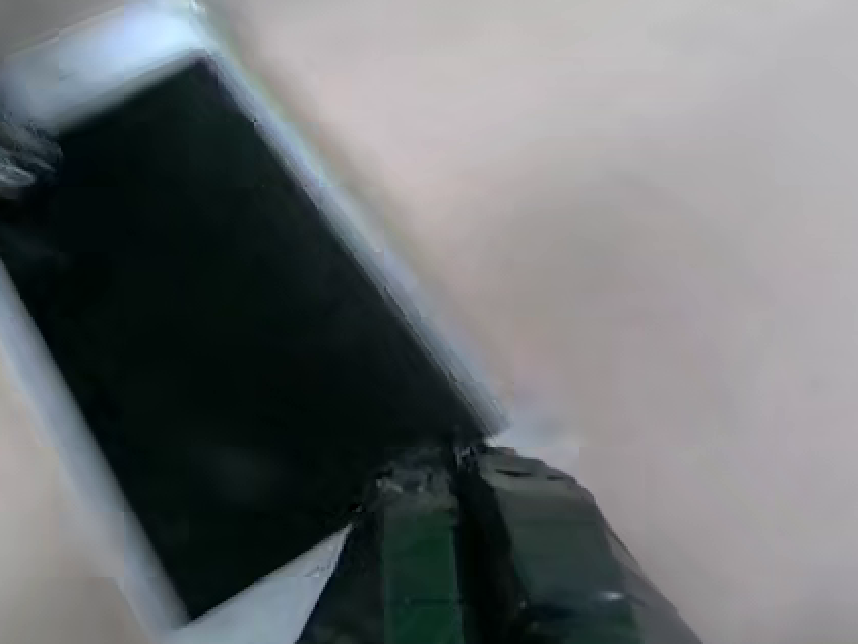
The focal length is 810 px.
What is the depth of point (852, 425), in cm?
10.3
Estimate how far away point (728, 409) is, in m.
0.11
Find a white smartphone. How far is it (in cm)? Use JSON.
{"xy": [232, 281], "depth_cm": 12.1}
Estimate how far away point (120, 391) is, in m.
0.12
